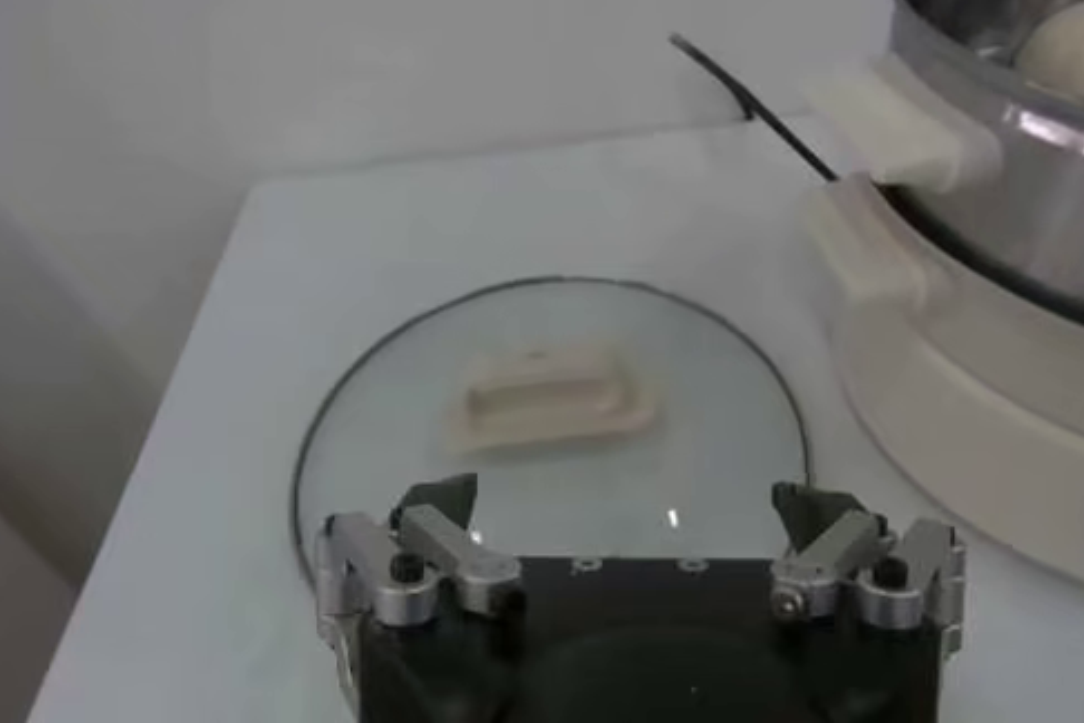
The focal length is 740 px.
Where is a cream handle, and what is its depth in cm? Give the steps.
Location: (543, 405)
Edges: (459, 405), (641, 384)
Apparent size = √((641 − 459)² + (405 − 384)²) = 183 px
True size ≈ 9.9 cm
Distance from the camera = focal length × true size / apparent size = 740 × 9.9 / 183 = 40.0 cm
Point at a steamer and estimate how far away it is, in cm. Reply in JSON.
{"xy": [1076, 193], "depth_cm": 25.1}
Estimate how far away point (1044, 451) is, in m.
0.313
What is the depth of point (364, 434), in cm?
42.1
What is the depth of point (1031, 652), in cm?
32.2
